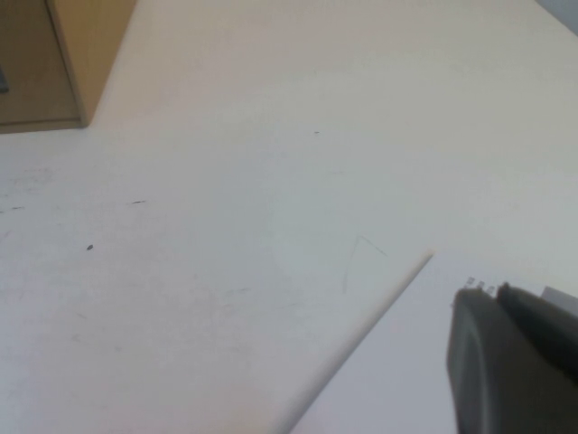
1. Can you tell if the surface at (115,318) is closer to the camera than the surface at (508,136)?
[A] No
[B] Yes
B
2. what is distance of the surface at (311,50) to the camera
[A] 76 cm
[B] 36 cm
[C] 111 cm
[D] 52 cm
D
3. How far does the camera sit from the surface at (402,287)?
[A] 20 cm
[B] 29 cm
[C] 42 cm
B
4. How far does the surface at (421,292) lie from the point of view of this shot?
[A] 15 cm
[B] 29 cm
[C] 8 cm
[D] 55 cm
B
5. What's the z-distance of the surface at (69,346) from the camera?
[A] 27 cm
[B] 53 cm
A
